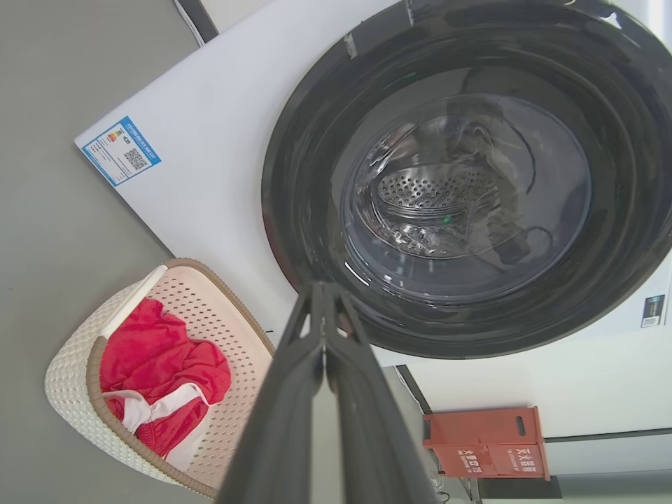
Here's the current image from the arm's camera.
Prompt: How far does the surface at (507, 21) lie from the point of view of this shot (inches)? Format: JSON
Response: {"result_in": 14.2}

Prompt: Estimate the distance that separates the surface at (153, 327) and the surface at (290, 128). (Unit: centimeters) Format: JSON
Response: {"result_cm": 38.5}

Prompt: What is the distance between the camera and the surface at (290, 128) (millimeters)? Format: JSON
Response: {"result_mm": 467}

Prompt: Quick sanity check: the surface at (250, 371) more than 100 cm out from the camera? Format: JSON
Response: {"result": false}

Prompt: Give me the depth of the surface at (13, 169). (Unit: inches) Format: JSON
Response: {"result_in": 17.8}

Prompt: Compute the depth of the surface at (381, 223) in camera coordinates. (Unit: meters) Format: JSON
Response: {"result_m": 0.554}

